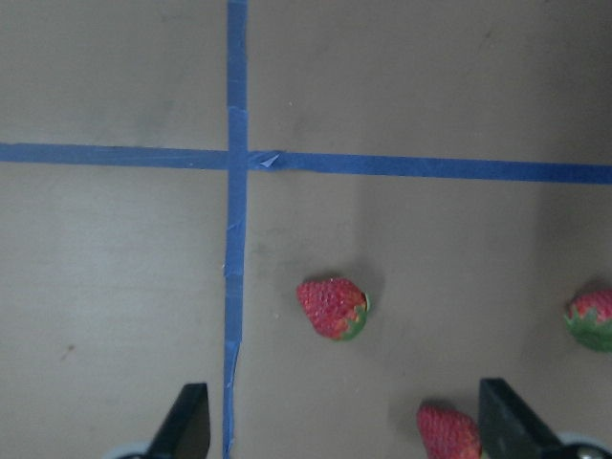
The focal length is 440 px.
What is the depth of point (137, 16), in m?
0.217
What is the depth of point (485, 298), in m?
0.246
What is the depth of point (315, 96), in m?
0.224
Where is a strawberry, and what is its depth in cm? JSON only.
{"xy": [337, 308], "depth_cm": 21.9}
